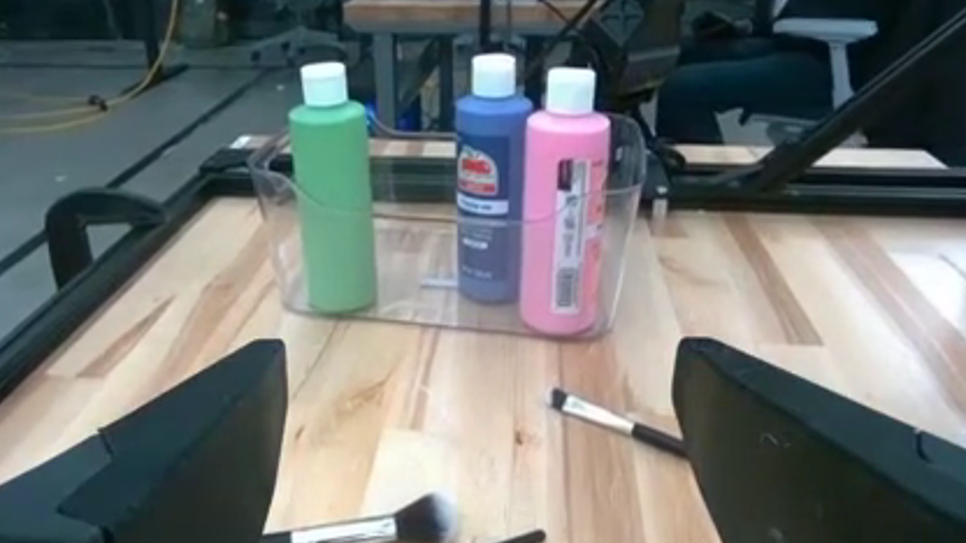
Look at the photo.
If something is placed just right of the green bottle at pixel [330, 119] in the picture, is it on the side of the green bottle at pixel [330, 119] that faces the pink bottle at pixel [567, 140]?
yes
If a scanner bar swept this photo starting at its right side, which would it pass over sooner, the green bottle at pixel [330, 119] or the blue bottle at pixel [495, 110]?
the blue bottle
